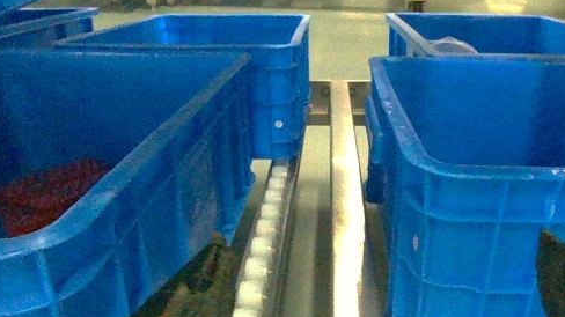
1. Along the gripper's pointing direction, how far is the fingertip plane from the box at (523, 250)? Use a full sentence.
Measured along the approach axis, the fingertips are short of the box at (523, 250) by 12.2 centimeters.
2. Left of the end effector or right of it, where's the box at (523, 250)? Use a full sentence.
Relative to the gripper, the box at (523, 250) is on the right.
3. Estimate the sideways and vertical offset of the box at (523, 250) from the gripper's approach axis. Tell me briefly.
Move the gripper 9.0 centimeters right and 10.9 centimeters down.
